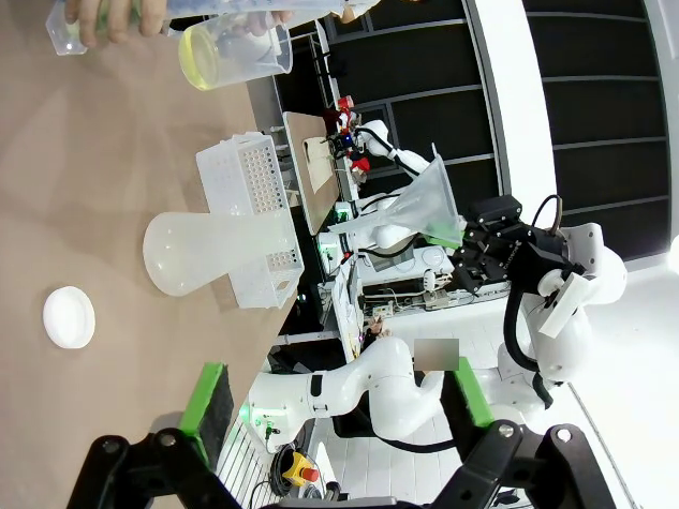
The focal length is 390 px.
Work out how far the spot at [266, 395] is from the camera's viewpoint. Answer: About 0.87 m.
Tell me the distance from the viewpoint to the spot at [465, 317]. Answer: About 4.51 m.
what is the distance from camera to the spot at [469, 315] minus the distance to the spot at [263, 470] Answer: About 3.69 m.
